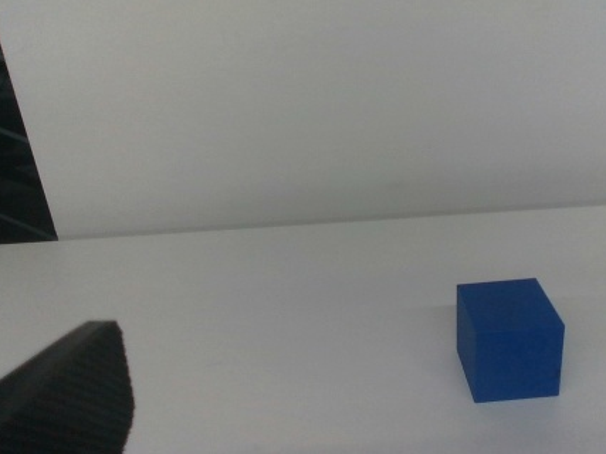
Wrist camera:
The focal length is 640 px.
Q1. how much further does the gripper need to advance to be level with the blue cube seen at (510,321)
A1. 20.9 cm.

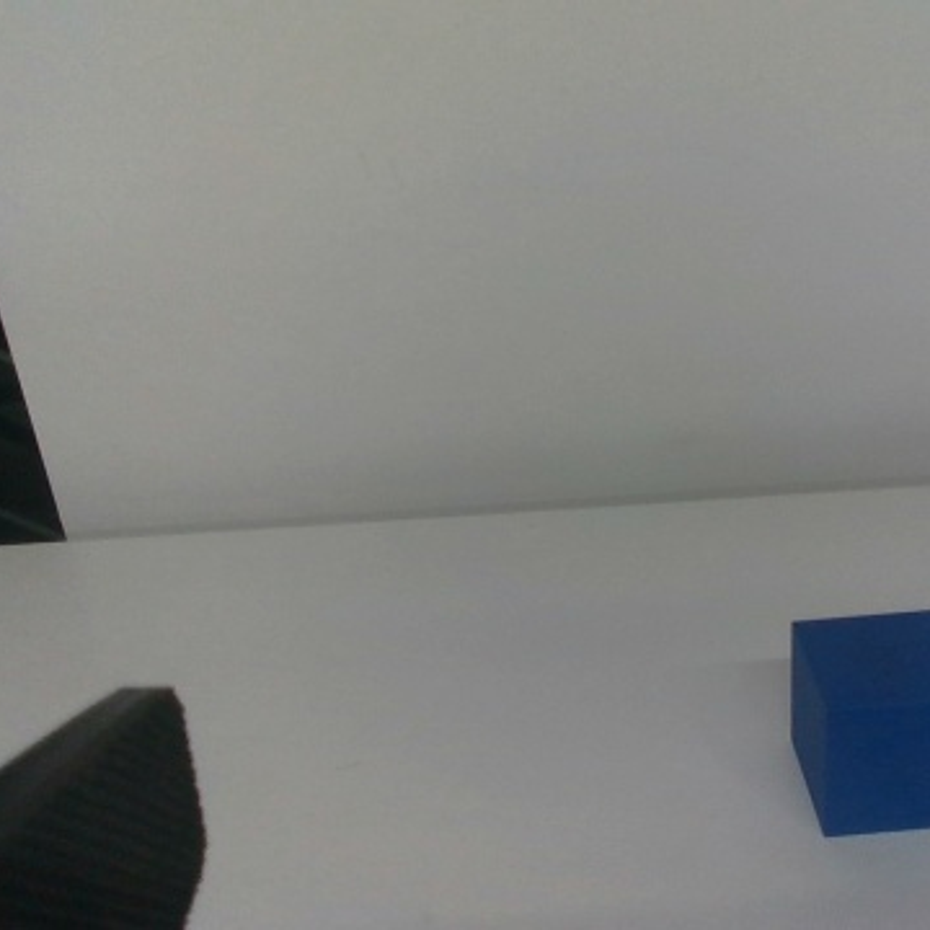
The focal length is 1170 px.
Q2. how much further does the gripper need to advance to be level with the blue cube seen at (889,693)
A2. 20.5 cm.

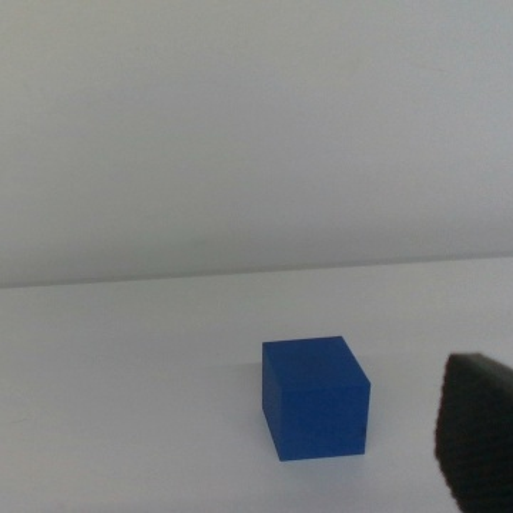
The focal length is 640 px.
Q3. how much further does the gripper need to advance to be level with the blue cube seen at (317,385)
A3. 20.3 cm.

